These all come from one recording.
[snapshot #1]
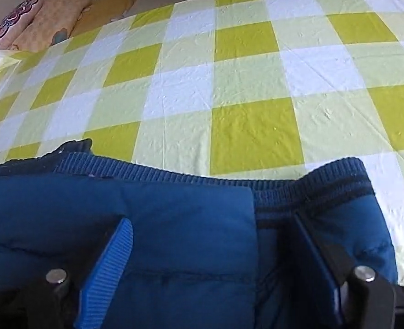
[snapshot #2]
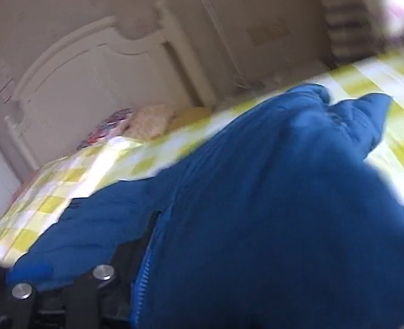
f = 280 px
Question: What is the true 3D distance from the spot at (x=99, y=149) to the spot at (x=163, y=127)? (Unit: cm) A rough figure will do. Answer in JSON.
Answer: {"value_cm": 55}

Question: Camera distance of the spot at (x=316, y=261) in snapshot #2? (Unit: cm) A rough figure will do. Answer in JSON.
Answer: {"value_cm": 6}

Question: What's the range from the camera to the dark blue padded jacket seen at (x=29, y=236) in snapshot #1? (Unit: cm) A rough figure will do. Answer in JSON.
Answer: {"value_cm": 13}

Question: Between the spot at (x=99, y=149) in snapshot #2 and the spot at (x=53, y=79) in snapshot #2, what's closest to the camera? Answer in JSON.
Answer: {"value": "spot at (x=99, y=149) in snapshot #2"}

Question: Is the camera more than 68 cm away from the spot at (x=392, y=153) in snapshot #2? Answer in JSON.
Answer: {"value": false}

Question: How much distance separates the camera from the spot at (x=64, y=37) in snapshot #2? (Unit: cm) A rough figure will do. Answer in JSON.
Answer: {"value_cm": 135}

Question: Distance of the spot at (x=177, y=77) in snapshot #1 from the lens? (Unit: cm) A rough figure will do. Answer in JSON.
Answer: {"value_cm": 24}

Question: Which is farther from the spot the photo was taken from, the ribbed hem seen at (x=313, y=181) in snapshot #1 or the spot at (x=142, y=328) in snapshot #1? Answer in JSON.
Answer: {"value": "ribbed hem seen at (x=313, y=181) in snapshot #1"}

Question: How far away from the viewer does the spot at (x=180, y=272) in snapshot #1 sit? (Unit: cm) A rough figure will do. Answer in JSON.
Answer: {"value_cm": 12}

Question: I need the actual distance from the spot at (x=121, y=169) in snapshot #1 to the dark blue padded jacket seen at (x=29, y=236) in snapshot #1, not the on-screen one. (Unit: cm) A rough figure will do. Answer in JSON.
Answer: {"value_cm": 7}

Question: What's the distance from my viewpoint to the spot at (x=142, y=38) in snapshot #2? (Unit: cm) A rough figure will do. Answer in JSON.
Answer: {"value_cm": 130}

